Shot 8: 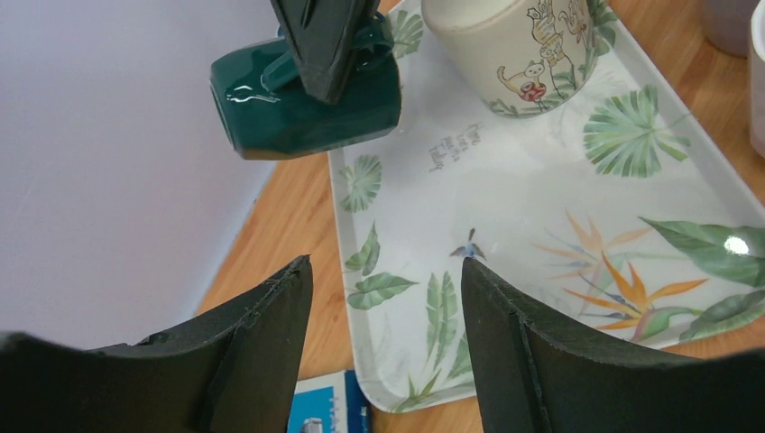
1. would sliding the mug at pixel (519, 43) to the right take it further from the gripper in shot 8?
Yes.
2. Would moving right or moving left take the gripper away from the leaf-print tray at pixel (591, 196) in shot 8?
left
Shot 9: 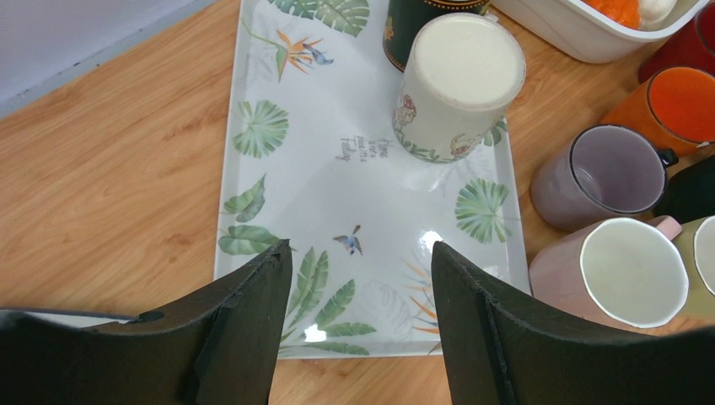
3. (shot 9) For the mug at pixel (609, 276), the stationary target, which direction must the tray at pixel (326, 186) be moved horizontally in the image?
right
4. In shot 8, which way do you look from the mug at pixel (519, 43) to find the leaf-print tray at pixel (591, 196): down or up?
down
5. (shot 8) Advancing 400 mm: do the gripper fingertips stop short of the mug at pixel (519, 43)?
No.
